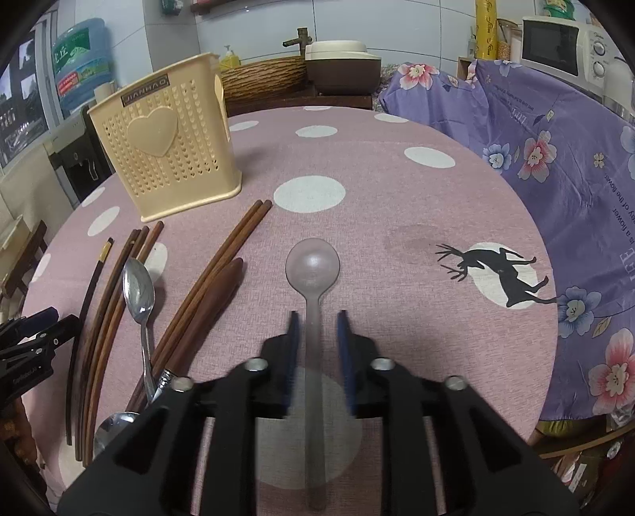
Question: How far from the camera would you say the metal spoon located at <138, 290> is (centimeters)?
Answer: 13.9 cm

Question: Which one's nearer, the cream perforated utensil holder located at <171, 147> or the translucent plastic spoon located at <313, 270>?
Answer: The translucent plastic spoon

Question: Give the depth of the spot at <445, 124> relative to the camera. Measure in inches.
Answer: 22.5 in

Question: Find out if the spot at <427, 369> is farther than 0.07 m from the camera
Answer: Yes

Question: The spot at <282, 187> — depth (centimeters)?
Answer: 24.9 cm

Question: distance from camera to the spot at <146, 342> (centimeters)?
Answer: 12.8 cm

